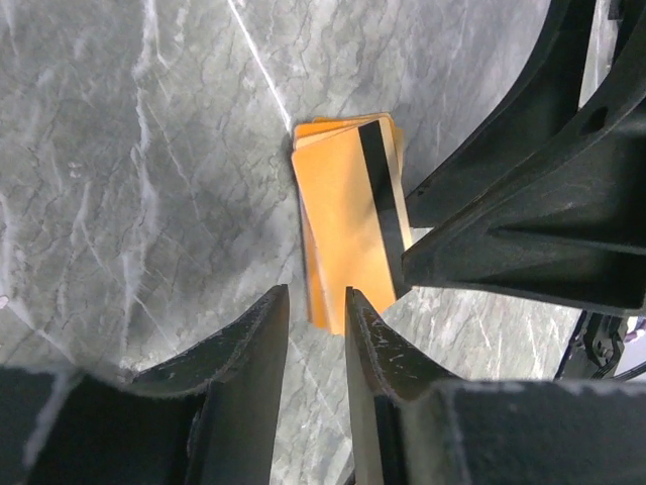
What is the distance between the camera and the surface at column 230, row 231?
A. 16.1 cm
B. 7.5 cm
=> A. 16.1 cm
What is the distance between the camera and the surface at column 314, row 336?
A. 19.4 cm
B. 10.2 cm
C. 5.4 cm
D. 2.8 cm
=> A. 19.4 cm
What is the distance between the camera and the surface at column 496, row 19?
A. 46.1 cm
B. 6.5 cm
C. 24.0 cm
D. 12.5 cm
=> C. 24.0 cm
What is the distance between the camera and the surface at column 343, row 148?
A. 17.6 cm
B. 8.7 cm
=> A. 17.6 cm
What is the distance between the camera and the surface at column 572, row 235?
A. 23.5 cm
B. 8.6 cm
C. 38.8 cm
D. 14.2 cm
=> D. 14.2 cm
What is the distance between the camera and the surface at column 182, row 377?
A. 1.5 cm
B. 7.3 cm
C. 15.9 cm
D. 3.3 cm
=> B. 7.3 cm
